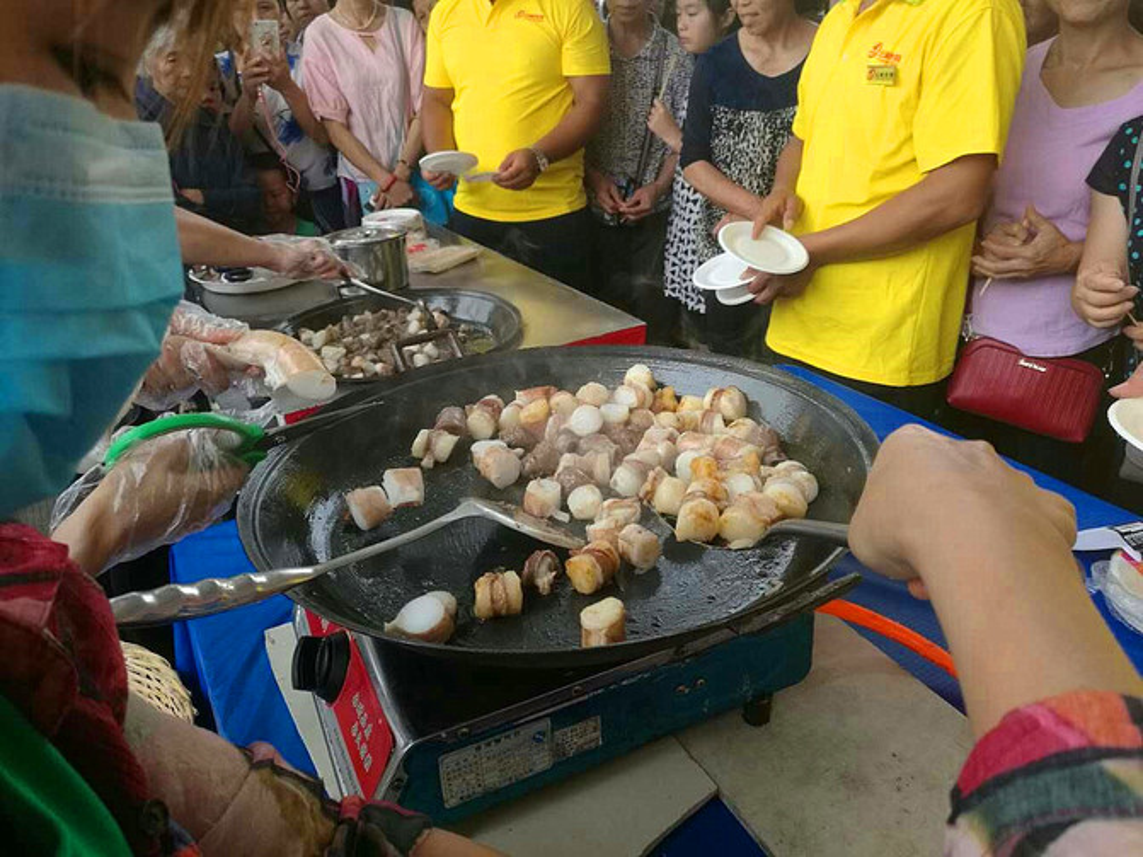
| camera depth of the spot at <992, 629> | 500 mm. |
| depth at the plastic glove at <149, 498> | 783 mm. |
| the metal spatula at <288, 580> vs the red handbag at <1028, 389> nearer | The metal spatula. |
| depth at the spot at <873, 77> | 1246 mm. |
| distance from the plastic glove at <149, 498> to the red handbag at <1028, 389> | 1009 mm. |
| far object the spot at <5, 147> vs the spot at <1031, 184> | The spot at <1031, 184>. |
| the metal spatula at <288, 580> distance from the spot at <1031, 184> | 1043 mm. |
